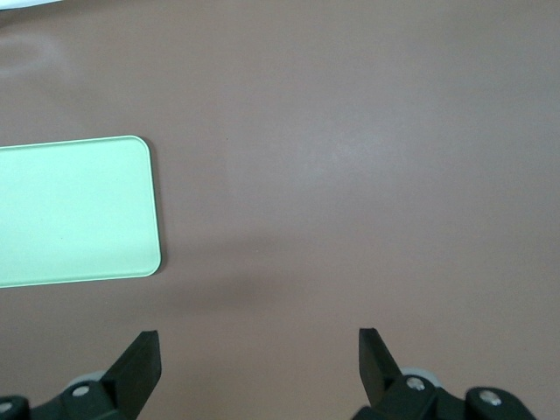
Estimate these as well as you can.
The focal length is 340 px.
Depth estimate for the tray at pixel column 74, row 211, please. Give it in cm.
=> 63.8 cm
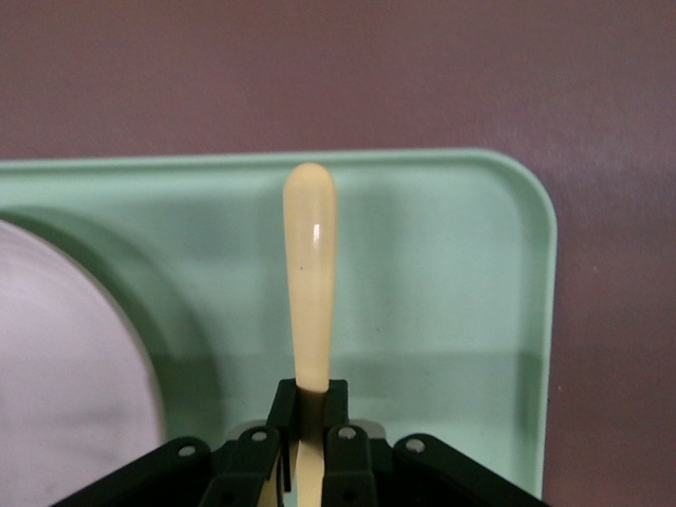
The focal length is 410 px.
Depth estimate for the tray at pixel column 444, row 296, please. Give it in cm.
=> 17.8 cm
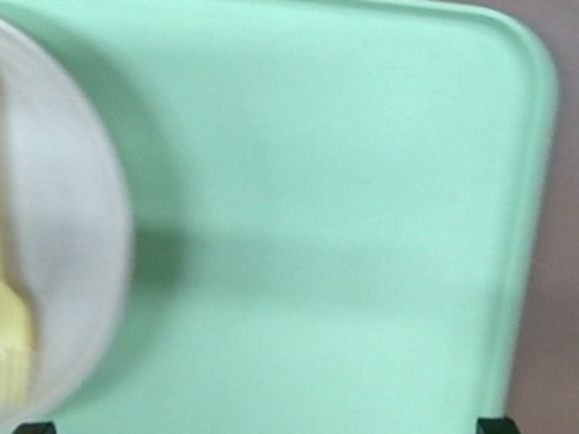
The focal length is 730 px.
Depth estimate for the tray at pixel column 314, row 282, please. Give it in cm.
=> 31.9 cm
